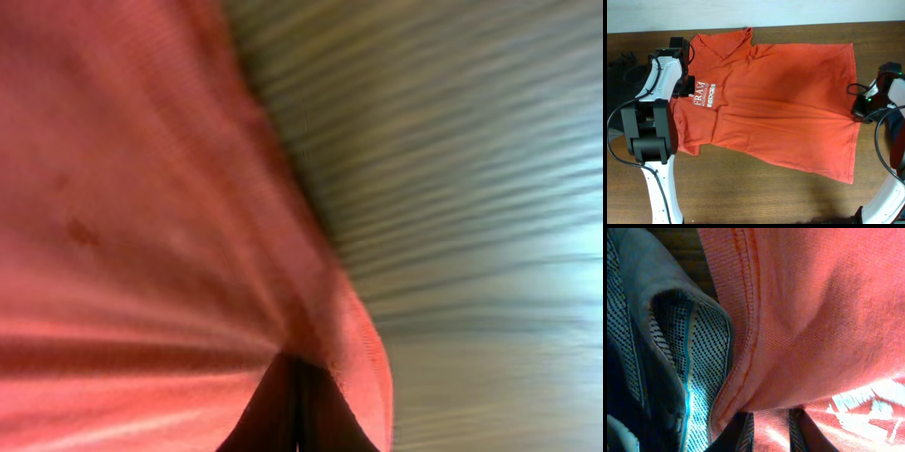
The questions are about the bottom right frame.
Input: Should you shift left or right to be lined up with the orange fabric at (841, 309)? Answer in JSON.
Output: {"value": "right"}
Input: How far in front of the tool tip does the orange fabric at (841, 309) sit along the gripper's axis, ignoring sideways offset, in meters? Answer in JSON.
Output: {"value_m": 0.006}
